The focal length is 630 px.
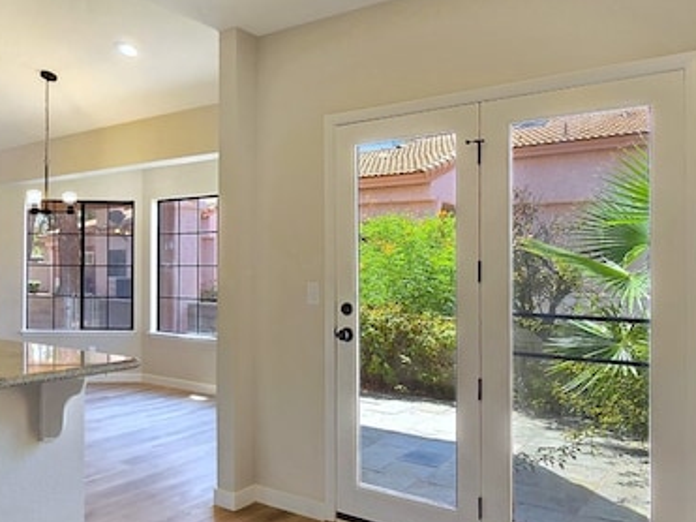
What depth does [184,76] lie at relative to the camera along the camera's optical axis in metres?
5.02

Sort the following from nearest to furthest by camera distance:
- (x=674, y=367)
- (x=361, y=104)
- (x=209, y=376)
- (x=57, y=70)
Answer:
(x=674, y=367), (x=361, y=104), (x=57, y=70), (x=209, y=376)

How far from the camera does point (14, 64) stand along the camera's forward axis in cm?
509

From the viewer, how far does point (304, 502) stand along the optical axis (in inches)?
127

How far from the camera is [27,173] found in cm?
676

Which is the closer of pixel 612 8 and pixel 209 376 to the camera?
pixel 612 8

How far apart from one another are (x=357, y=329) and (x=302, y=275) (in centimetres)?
42

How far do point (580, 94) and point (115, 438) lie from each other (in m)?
3.85

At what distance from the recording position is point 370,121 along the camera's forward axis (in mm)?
3129

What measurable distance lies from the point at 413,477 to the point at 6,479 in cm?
179

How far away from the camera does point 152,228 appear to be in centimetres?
707

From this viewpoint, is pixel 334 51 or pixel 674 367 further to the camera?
pixel 334 51

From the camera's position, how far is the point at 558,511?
264 cm

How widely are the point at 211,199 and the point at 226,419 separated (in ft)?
12.4

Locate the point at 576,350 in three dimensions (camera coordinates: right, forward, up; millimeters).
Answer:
(899, 2634, -362)

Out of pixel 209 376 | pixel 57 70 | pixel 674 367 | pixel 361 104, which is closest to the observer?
pixel 674 367

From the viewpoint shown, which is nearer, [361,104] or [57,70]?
[361,104]

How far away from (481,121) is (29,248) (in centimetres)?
629

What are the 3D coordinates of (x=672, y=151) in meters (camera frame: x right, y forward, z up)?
(1.16, 2.48, 0.39)

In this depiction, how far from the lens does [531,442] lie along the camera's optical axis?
2704mm

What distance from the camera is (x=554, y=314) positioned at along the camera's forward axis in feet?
8.79

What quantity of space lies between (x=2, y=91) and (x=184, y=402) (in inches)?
132

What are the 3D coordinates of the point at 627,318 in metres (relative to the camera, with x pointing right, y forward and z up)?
(1.05, 2.54, -0.22)
